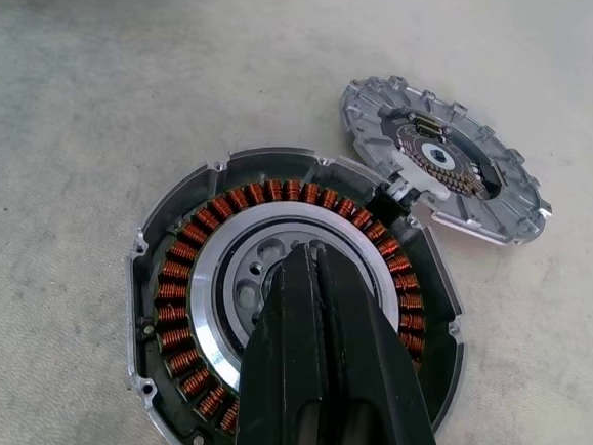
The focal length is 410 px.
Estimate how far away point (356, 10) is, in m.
0.24
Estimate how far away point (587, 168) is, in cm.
20.4
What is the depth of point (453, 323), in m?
0.11
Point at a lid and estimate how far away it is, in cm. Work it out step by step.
Position in the image: (447, 160)
Opposite edges: (341, 105), (548, 216)
Span in pixels = √((548 - 341)² + (216 - 105)²) = 235 px
Physical span ≈ 9.2 cm
Distance = focal length × physical span / span in pixels = 410 × 9.2 / 235 = 16.1 cm
